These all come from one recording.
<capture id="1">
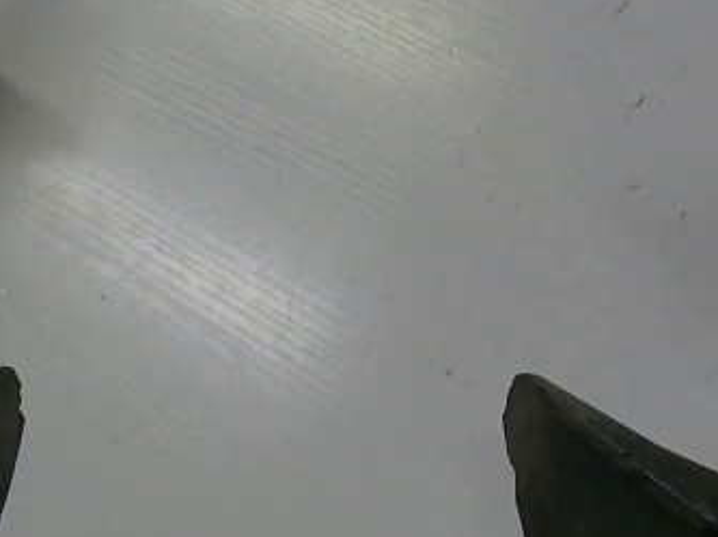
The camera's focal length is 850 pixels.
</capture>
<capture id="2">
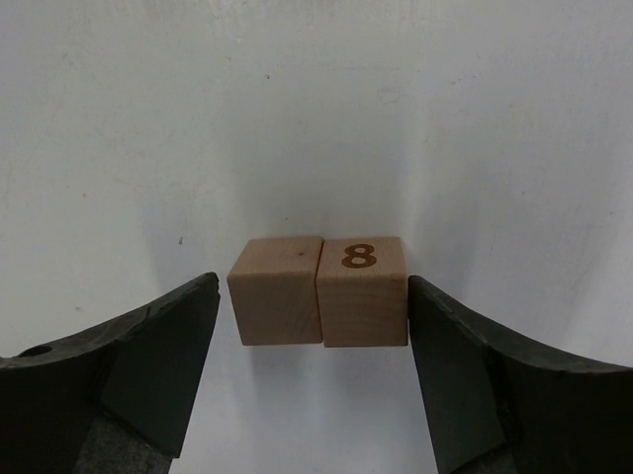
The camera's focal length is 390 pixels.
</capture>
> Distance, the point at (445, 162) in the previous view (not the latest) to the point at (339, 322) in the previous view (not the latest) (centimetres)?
7.8 cm
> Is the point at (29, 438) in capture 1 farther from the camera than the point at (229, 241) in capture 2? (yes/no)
yes
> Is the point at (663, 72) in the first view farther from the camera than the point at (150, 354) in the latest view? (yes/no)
yes
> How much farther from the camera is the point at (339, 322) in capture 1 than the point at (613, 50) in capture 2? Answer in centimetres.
23.8 cm
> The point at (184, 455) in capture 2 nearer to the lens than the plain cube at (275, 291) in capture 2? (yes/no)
no
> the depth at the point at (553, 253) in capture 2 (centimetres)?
14.5 cm
